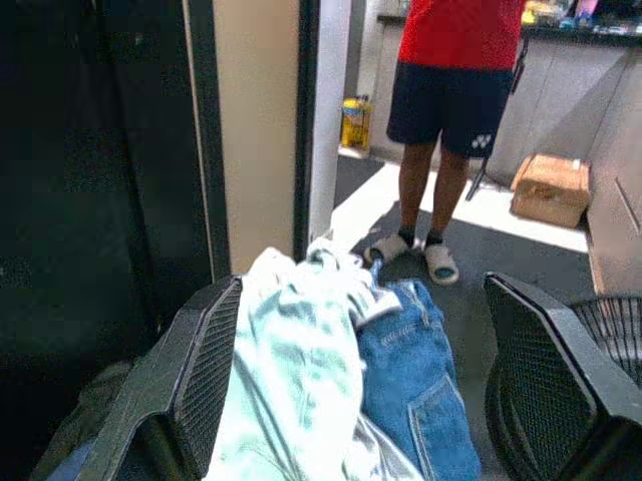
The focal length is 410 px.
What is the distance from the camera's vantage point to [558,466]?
0.245 feet

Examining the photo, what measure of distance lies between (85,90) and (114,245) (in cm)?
14.5

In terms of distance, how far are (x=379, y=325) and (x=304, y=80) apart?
85.6cm

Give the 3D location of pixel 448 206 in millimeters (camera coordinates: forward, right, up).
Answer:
(1471, 460, 102)

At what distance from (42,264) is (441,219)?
1350 millimetres

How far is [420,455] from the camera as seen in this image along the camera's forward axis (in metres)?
0.299

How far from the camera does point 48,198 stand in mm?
328

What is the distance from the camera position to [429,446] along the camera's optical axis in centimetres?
30.8

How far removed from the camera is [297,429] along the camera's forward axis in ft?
1.026

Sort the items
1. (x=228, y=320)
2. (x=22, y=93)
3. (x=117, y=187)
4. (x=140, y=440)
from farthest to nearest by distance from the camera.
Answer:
1. (x=117, y=187)
2. (x=22, y=93)
3. (x=228, y=320)
4. (x=140, y=440)

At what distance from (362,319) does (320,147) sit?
949 millimetres

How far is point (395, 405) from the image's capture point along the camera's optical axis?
0.332 m

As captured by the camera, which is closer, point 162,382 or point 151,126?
point 162,382

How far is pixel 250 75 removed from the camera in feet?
3.005

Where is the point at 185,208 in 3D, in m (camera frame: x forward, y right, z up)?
(0.479, -0.161, 0.031)

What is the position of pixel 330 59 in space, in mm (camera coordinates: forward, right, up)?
(1150, 25, 497)

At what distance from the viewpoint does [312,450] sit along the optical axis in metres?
0.300

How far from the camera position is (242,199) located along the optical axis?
40.72 inches

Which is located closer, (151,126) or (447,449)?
(447,449)

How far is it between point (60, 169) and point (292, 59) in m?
0.812

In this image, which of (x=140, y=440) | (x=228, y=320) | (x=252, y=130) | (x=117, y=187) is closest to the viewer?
(x=140, y=440)

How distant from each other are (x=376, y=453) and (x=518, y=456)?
33.8cm

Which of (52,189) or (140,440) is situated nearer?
(140,440)
